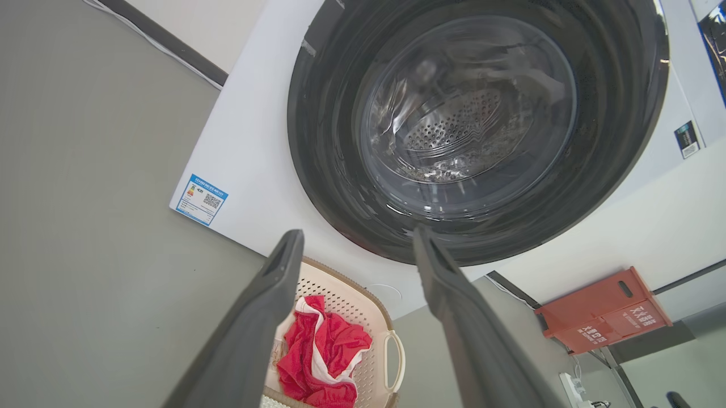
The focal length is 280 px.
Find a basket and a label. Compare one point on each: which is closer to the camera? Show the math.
Basket: pixel (351, 302), depth ≈ 60.9 cm
Label: pixel (202, 199), depth ≈ 55.2 cm
Depths: 55.2 < 60.9
Closer: label
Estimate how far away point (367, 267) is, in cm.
64.3
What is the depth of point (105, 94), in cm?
62.9
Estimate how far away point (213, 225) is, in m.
0.60
